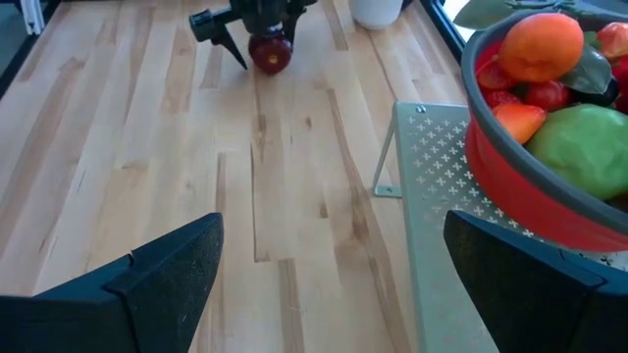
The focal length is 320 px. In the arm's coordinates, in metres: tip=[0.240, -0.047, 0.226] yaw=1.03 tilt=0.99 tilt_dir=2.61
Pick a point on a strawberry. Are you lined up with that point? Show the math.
Strawberry: pixel (520, 117)
Spot straight below the gripper: (324, 343)
Offset right in the image ≈ 0.117 m
Offset up in the image ≈ 0.095 m
Image right, in the arm's axes = (cos(yaw), sin(yaw)) = (cos(1.03), sin(1.03)) = (0.515, 0.857)
Image up, in the arm's axes = (-sin(yaw), cos(yaw)) = (-0.857, 0.515)
Move = offset right × image right + offset up × image up = 0.117 × (0.515, 0.857) + 0.095 × (-0.857, 0.515) = (-0.021, 0.149) m
New position = tip + move = (0.240, -0.047) + (-0.021, 0.149) = (0.219, 0.102) m
Length of the move = √((-0.021)² + 0.149²) = 0.150 m
Lined up (within 0.02 m)? 0.150 ≥ 0.02, so no
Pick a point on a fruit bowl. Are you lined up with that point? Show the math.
Fruit bowl: pixel (567, 217)
Spot straight below the gripper: (324, 343)
Offset right in the image ≈ 0.129 m
Offset up in the image ≈ 0.036 m
Image right, in the arm's axes = (cos(yaw), sin(yaw)) = (cos(1.03), sin(1.03)) = (0.515, 0.857)
Image up, in the arm's axes = (-sin(yaw), cos(yaw)) = (-0.857, 0.515)
Move = offset right × image right + offset up × image up = 0.129 × (0.515, 0.857) + 0.036 × (-0.857, 0.515) = (0.036, 0.129) m
New position = tip + move = (0.240, -0.047) + (0.036, 0.129) = (0.276, 0.082) m
Length of the move = √(0.036² + 0.129²) = 0.134 m
Lined up (within 0.02 m)? 0.134 ≥ 0.02, so no
